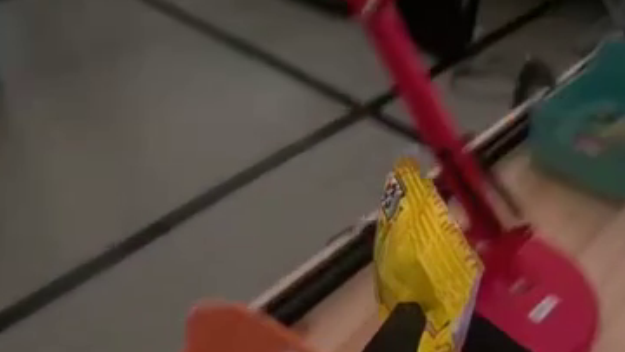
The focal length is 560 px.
For this image, determine the depth of the surface at 422,307. (in m)

0.10

depth of the packet at 427,245
(in m)

0.10

Estimate the true distance between the surface at 212,228 and the packet at 427,245. (in m)

1.68

Nearer to camera: the surface at 157,285, or the surface at 70,47?

surface at 157,285

Please tell me the depth of the surface at 212,228 as seen from the camera. (in m)

1.74

Compared with the surface at 519,35, is the surface at 374,137 closer to the camera?

Yes

